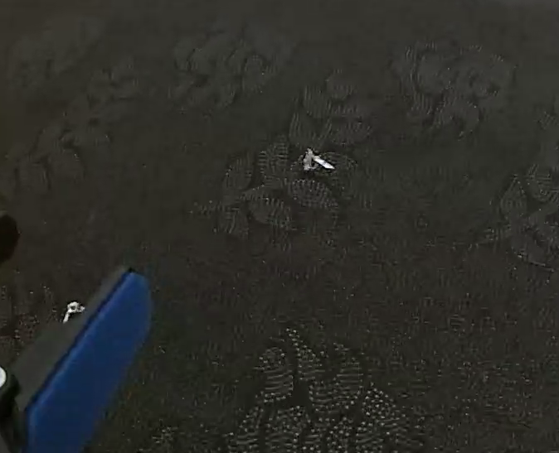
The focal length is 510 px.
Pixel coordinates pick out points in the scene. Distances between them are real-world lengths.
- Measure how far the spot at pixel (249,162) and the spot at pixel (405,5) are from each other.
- It's about 20.2 centimetres.
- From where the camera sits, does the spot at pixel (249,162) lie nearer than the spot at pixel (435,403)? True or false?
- false
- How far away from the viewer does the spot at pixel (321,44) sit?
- 36.1 centimetres, roughly.
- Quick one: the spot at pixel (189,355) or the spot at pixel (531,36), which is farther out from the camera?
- The spot at pixel (531,36) lies farther out.
